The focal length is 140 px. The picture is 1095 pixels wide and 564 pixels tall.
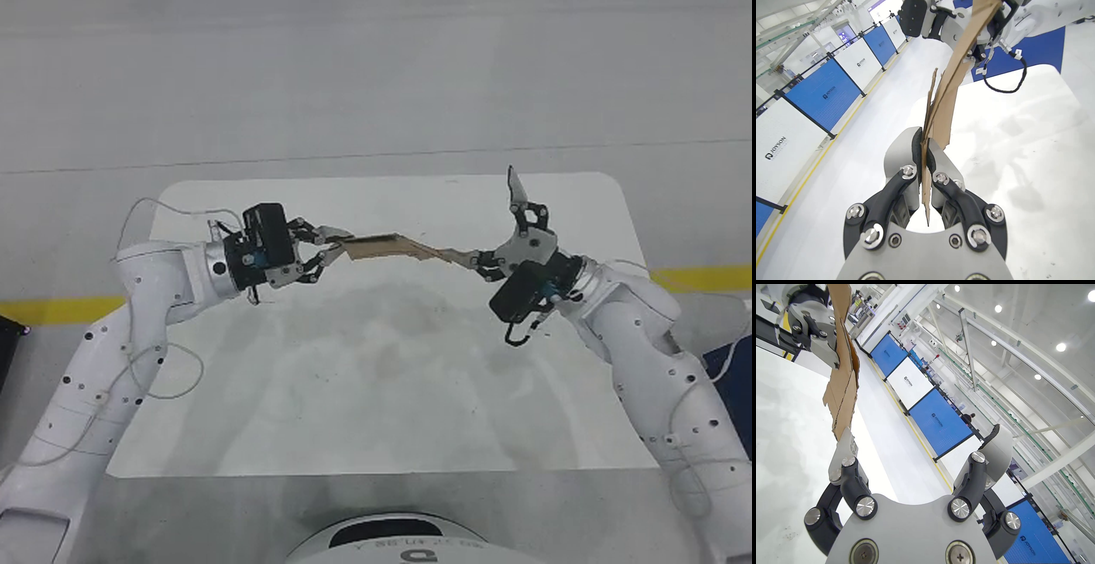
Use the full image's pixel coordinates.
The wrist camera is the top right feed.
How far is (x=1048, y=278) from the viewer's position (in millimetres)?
196

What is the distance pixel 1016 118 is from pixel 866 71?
4.21 m

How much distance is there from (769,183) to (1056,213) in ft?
9.92

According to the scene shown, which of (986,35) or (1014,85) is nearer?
(986,35)

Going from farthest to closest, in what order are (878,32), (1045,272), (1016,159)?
(878,32), (1016,159), (1045,272)

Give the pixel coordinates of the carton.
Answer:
[944, 111]

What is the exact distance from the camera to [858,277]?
0.05 m

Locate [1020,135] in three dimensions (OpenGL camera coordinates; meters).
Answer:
(0.257, 0.014, -0.382)

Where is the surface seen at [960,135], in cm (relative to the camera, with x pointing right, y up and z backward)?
(11.7, 1.6, -47.5)

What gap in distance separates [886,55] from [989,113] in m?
4.92

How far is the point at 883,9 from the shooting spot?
16.942ft

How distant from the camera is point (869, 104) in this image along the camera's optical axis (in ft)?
10.22

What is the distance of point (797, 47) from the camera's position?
440.4cm

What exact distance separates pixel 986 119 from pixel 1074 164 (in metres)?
0.25

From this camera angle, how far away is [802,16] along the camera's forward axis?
4483 millimetres

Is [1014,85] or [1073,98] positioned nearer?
[1073,98]

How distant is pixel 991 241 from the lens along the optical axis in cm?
6.0

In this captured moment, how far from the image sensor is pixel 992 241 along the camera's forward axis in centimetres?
6.1
